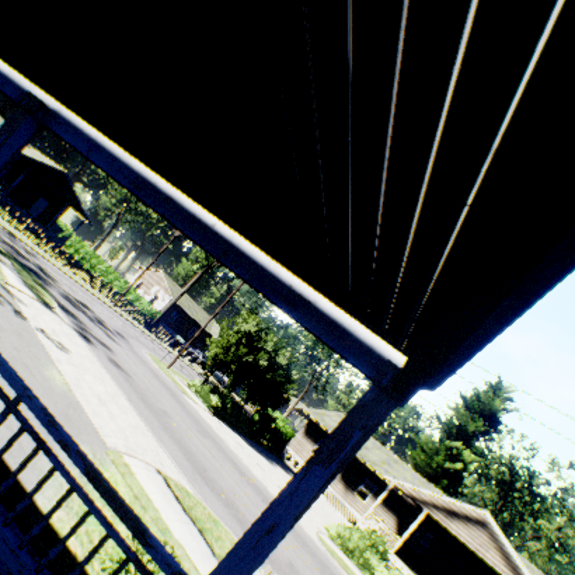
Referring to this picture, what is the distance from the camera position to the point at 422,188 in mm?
1750

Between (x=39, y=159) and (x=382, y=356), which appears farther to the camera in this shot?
(x=39, y=159)

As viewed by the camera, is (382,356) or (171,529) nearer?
(382,356)

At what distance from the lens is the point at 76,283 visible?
1315 inches

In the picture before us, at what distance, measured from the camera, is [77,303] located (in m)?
25.2

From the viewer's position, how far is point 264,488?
65.8 ft

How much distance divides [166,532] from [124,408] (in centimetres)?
610

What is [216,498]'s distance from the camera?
13.0 m

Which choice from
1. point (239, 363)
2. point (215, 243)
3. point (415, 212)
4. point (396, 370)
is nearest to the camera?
point (415, 212)

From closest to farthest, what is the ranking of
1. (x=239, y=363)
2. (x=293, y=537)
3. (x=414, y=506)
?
1. (x=293, y=537)
2. (x=239, y=363)
3. (x=414, y=506)

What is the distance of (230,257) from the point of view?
417 centimetres

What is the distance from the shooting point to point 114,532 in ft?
11.0

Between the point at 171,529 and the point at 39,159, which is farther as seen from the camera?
the point at 39,159

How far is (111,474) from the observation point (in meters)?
8.75

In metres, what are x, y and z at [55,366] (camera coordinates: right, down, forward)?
(-6.70, 2.28, 12.06)

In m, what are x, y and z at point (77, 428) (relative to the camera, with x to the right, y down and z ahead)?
(-4.80, 3.23, 9.48)

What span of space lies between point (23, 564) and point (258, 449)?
29.4m

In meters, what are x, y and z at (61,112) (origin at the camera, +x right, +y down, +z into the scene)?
(-2.64, -2.01, 5.16)

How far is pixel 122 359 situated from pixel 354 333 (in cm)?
1938

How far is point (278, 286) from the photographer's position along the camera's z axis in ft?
13.1

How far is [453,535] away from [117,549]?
1114 inches

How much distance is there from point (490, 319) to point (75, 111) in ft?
15.8

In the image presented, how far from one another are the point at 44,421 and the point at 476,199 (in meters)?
3.86
